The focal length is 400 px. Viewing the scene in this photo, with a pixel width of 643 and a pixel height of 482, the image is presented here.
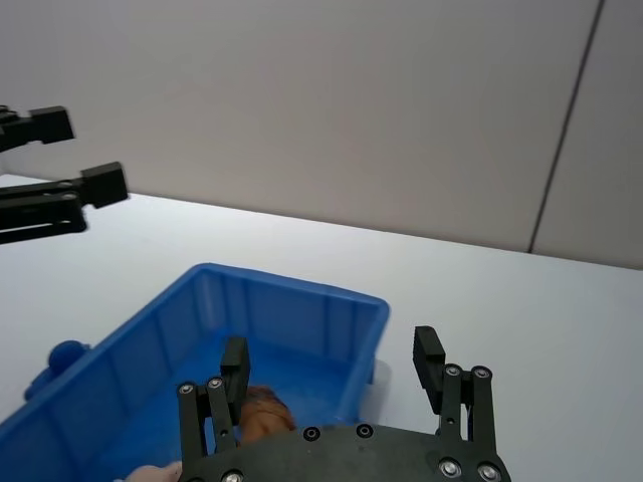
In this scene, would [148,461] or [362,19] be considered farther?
[362,19]

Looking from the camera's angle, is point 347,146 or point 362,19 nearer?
point 362,19

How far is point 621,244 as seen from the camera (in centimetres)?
48.1

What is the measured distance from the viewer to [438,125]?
490mm

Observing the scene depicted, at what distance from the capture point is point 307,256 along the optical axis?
512 millimetres

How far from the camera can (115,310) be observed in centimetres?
41.6

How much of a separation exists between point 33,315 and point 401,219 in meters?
0.455

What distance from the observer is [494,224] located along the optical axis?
0.522 meters

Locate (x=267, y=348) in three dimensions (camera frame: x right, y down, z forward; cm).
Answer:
(-4.8, 9.8, 35.9)

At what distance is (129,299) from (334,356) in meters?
0.239

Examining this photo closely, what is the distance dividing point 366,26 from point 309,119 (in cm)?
13.4

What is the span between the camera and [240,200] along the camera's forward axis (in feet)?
2.086

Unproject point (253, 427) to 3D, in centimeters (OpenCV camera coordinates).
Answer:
(-4.3, 12.1, 25.6)

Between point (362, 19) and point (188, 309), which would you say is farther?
point (362, 19)

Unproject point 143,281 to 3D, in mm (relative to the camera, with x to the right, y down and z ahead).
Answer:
(-206, 47, 460)

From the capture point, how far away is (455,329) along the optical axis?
391mm

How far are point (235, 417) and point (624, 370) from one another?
14.43 inches

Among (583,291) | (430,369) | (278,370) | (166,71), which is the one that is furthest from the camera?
(166,71)

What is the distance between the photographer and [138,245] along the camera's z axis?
0.530m

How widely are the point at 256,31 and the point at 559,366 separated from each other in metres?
0.510

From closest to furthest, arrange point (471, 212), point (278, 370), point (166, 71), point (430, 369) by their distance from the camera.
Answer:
point (430, 369) < point (278, 370) < point (471, 212) < point (166, 71)

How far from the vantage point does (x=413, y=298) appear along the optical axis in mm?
434

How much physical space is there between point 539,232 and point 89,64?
27.37 inches
